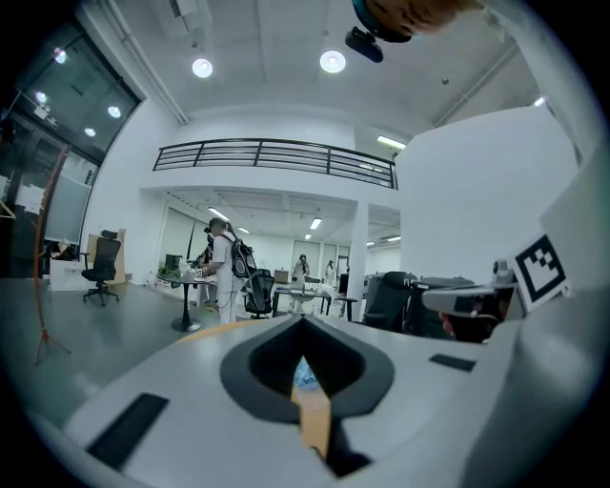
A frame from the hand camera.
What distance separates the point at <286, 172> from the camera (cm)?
252 cm.
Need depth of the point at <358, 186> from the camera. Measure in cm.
256 cm.
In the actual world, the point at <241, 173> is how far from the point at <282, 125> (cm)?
176 cm.
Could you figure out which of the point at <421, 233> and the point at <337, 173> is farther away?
The point at <337, 173>.
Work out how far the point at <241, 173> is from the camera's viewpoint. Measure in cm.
248 cm.
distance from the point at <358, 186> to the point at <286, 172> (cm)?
141 cm.
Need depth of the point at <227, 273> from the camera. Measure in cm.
147 cm.
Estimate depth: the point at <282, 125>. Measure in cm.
292 cm.
